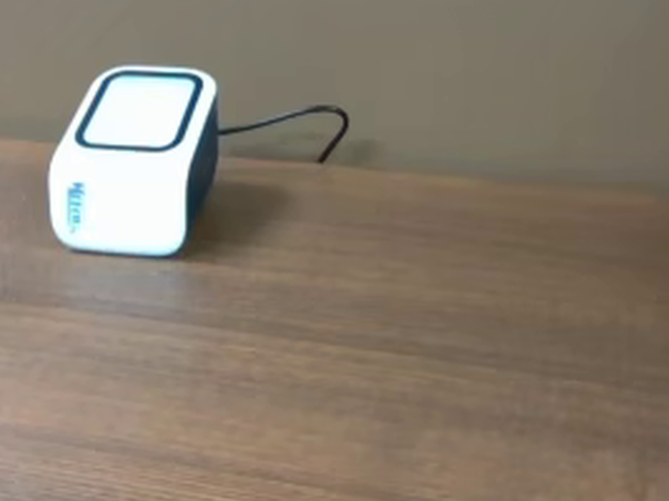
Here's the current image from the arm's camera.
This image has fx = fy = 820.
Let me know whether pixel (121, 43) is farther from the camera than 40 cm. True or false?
True
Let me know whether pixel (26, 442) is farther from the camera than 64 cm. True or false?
False
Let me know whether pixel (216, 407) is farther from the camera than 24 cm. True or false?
True
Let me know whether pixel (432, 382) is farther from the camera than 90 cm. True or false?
False
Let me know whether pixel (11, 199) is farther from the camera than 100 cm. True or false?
False
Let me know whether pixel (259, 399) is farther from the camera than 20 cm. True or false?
True
